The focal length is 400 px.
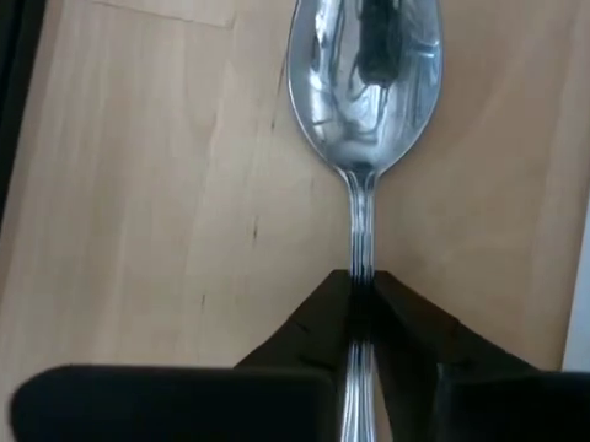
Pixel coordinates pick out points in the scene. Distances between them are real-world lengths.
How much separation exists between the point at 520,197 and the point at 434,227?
22 mm

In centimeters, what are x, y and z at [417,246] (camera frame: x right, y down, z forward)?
(3.1, 0.6, 10.0)

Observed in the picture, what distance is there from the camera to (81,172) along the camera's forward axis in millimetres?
99

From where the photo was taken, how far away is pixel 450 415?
0.178 feet

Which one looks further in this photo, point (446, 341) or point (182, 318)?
point (182, 318)

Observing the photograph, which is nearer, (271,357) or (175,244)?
(271,357)

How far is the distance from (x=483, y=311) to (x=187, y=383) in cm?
7.9

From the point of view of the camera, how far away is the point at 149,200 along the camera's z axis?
0.10 metres

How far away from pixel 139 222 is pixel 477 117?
0.287 ft

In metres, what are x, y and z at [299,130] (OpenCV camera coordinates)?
(0.001, -0.024, 0.106)

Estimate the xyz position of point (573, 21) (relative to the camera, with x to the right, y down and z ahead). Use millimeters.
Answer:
(69, -49, 95)

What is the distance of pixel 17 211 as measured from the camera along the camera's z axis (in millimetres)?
99

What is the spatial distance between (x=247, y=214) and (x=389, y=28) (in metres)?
0.06

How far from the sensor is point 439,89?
0.10 m

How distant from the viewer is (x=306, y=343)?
0.219ft

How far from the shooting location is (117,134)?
9.8cm

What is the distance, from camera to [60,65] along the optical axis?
0.10 metres

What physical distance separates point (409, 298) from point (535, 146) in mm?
50

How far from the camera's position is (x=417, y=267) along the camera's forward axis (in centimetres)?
9.9

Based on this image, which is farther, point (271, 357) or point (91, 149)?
point (91, 149)
